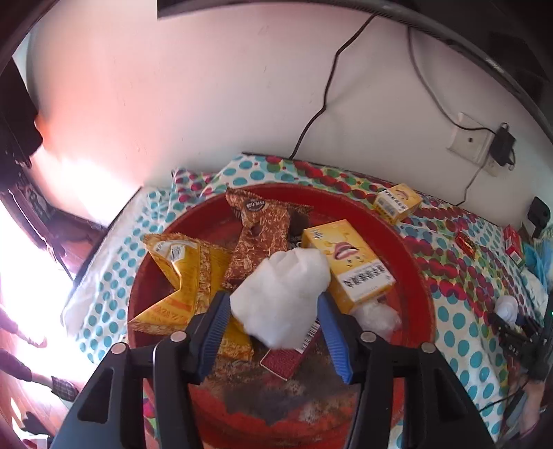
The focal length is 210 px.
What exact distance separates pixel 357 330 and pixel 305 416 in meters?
0.143

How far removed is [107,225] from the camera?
2.947 ft

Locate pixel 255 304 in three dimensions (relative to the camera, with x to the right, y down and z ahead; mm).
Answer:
(-13, 49, 154)

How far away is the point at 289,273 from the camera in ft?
0.517

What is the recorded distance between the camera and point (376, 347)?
6.6 centimetres

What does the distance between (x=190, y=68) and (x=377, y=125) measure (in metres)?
0.370

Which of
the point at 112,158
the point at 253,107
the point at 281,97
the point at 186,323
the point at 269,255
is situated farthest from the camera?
the point at 112,158

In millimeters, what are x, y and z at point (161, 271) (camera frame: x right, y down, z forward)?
(-126, 37, 215)

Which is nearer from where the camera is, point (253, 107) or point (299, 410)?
point (299, 410)

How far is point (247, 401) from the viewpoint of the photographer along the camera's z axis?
0.507 ft

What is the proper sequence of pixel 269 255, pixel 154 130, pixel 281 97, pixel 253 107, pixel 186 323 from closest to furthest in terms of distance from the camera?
pixel 186 323, pixel 269 255, pixel 281 97, pixel 253 107, pixel 154 130

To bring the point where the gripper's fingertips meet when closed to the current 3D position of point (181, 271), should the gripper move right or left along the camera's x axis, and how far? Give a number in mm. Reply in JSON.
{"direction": "left", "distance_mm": 72}

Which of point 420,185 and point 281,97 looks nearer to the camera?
point 281,97

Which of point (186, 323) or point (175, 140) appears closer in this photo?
point (186, 323)

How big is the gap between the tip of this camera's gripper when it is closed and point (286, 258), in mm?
43

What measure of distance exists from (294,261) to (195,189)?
338 millimetres

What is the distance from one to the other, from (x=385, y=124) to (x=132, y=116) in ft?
1.904

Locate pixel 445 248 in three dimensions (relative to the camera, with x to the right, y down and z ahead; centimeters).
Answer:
(29.6, 1.7, 27.4)

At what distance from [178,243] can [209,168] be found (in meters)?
0.357

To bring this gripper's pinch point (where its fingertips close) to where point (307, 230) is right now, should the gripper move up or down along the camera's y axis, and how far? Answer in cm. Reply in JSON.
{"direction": "up", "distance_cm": 4.2}

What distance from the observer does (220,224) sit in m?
0.285

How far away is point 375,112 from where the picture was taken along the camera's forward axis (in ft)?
0.953

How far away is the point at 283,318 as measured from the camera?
0.485ft

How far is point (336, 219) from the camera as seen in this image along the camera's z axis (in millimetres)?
295

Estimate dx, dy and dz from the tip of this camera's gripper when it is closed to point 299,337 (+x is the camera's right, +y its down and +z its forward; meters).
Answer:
(0.021, 0.045, 0.026)

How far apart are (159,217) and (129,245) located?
108mm

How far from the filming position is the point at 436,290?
228 mm
